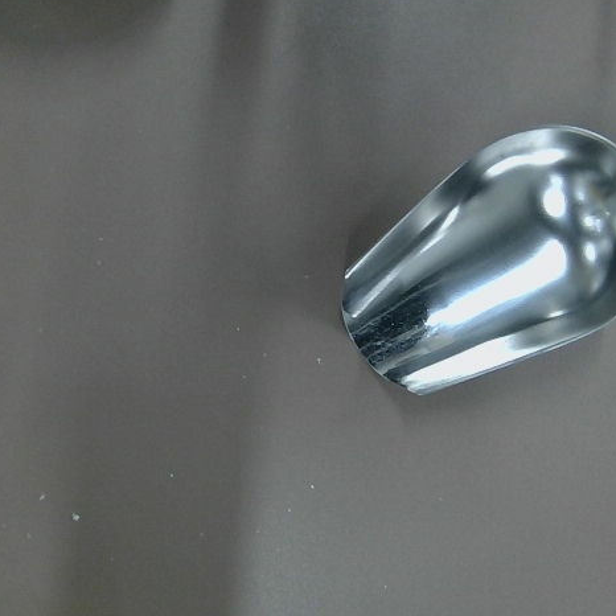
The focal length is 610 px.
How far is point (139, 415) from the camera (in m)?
0.303
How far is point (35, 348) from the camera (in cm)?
30.3
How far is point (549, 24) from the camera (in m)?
0.317
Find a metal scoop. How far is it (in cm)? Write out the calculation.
Position in the image: (497, 257)
Edges: (519, 134), (591, 331)
Size in pixels = √((591 − 519)² + (331 − 134)²) = 210 px
Real size ≈ 9.5 cm
Distance from the camera = focal length × real size / size in pixels = 610 × 9.5 / 210 = 27.6 cm
